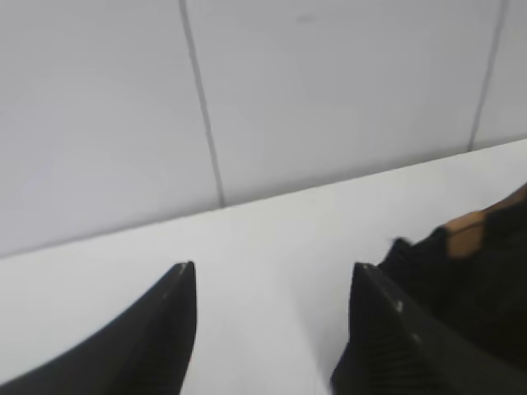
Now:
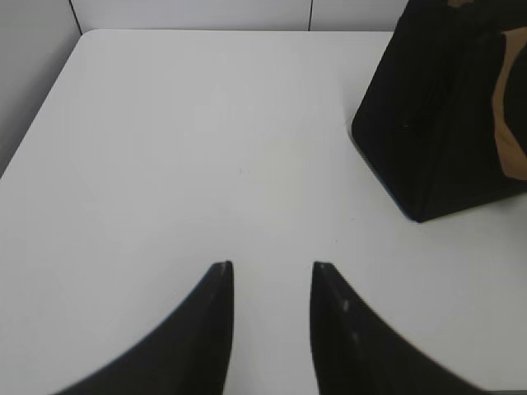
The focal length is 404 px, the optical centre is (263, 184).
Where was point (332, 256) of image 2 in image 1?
out of view
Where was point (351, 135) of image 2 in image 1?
[326, 386]
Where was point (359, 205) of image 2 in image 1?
out of view
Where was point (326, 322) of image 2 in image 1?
on the gripper
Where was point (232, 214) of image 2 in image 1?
out of view
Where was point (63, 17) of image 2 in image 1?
out of view
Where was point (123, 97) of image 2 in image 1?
out of view
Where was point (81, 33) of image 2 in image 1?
out of view
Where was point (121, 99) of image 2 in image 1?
out of view
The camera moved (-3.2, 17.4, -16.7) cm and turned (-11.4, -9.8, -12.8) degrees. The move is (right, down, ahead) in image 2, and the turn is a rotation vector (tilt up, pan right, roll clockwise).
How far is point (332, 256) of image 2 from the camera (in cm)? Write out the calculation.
In image 1: out of view, so can't triangulate
Depth by eye: about 40.6 cm
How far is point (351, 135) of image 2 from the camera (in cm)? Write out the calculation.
In image 1: (326, 386)
Lens distortion: small
With the camera's turn undone = (326, 386) rotated by (11.4, 9.8, 12.8) degrees = (355, 314)
Parallax in y = 314 - 135 = 179 px
Pixels from centre = 314 - 184 = 130 px
Depth = (focal length * move down - pixels from centre * move ahead) / parallax = (404 * 17.4 - 130 * (-16.7)) / 179 = (7029.6 - (-2171)) / 179 = 9200.6 / 179 = 51.4 cm
